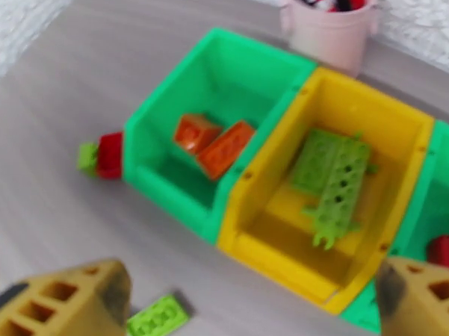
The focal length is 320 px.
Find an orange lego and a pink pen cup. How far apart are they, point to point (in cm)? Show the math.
Orange lego: at (220, 155), depth: about 31.9 cm
Pink pen cup: at (332, 39), depth: about 29.1 cm
Gap in the image plane: about 15.9 cm
Depth gap = 31.9 - 29.1 = 2.8 cm
Straight-line distance = sqrt(gap in the image plane^2 + depth gap^2) = sqrt(15.9^2 + 2.8^2) = 16.1 cm
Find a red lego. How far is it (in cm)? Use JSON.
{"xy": [448, 249], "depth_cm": 22.0}
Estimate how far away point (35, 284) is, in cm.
6.1
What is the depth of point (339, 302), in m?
0.206
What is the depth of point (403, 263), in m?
0.081
